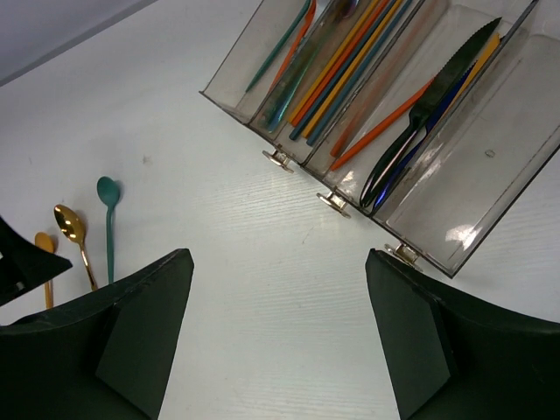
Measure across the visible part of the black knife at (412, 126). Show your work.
True size ≈ 20.1 cm
Edges: (360, 201), (484, 25)
Size in the image = √((484 − 360)² + (201 − 25)²) = 215 px
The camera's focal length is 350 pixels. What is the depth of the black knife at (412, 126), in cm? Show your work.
Depth = focal length × true size / size in the image = 350 × 20.1 / 215 = 32.7 cm
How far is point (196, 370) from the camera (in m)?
0.42
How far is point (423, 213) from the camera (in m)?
0.33
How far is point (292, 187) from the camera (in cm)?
39.3
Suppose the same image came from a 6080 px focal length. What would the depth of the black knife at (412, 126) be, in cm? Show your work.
Depth = focal length × true size / size in the image = 6080 × 20.1 / 215 = 568.4 cm
